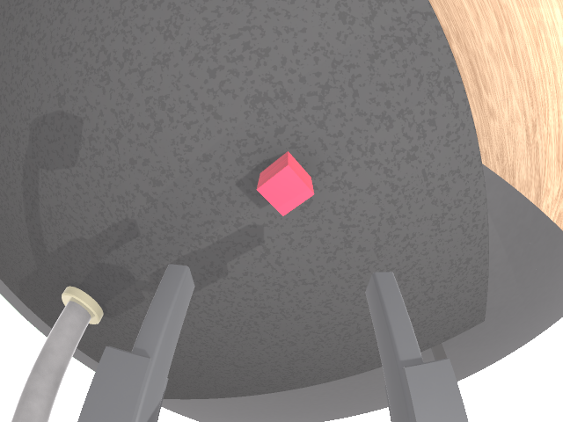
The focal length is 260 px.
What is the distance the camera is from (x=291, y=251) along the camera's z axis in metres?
0.279

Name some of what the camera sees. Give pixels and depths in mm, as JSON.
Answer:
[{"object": "cube", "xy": [285, 184], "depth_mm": 200}]

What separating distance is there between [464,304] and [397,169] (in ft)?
1.009

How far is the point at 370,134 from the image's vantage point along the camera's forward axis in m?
0.208

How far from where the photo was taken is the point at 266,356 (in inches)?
16.43

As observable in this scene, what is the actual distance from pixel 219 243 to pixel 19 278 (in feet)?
1.825

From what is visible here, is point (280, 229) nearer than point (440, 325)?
Yes

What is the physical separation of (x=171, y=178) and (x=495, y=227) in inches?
65.64

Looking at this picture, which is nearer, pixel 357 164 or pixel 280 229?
pixel 357 164

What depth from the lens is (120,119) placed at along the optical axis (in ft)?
0.658

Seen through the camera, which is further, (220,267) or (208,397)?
(208,397)

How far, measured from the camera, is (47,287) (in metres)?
0.360

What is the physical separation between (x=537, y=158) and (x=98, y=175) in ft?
2.739

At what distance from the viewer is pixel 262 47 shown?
0.566 feet

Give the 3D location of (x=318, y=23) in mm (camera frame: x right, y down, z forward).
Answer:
(29, -143, 160)

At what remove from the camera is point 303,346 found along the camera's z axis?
0.394 metres

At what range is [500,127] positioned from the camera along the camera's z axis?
1.645ft

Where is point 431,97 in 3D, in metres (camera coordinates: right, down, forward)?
(0.131, -0.100, 0.185)
